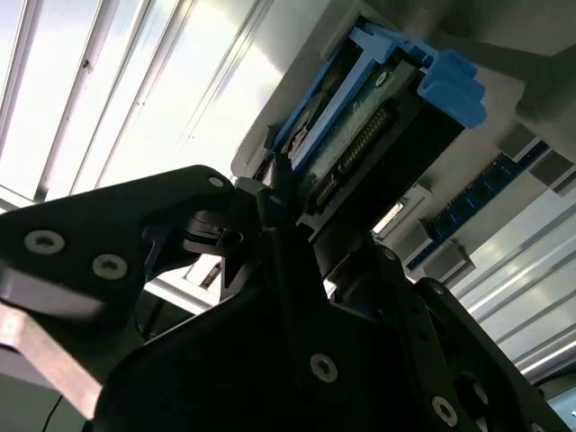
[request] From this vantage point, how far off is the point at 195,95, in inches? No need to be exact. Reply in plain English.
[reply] Along the camera's viewing axis, the point at 195,95 is 10 inches out.
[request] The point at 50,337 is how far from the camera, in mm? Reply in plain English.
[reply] The distance from the camera to the point at 50,337 is 61 millimetres.
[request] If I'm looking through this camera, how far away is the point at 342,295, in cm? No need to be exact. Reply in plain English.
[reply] The distance from the camera to the point at 342,295 is 12 centimetres.
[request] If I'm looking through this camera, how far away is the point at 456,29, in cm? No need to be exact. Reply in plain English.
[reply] In camera coordinates, the point at 456,29 has a depth of 21 centimetres.
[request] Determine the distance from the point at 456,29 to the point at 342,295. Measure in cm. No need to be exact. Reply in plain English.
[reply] The distance of the point at 456,29 from the point at 342,295 is about 19 centimetres.
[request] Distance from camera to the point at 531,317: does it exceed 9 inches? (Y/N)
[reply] Y
